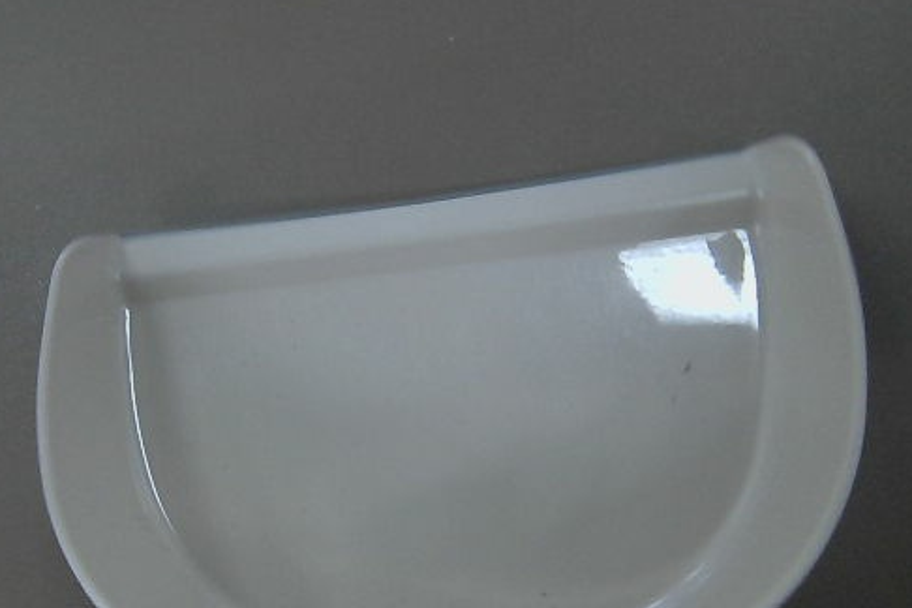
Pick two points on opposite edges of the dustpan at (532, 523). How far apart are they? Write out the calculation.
True span ≈ 21.3 cm
Endpoints: (85, 588), (850, 478)
Apparent span = √((850 - 85)² + (588 - 478)²) = 773 px
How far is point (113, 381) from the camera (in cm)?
29.6
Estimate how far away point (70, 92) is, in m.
0.34
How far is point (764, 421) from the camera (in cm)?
25.4
